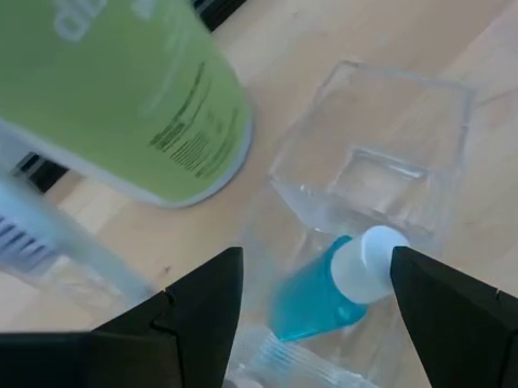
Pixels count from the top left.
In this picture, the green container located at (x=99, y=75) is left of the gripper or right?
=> left
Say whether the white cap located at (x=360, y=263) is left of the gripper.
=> no
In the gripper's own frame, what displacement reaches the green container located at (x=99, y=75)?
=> 2.9 in left / 2.1 in up / 1.3 in forward
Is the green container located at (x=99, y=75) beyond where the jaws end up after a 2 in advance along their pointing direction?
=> no
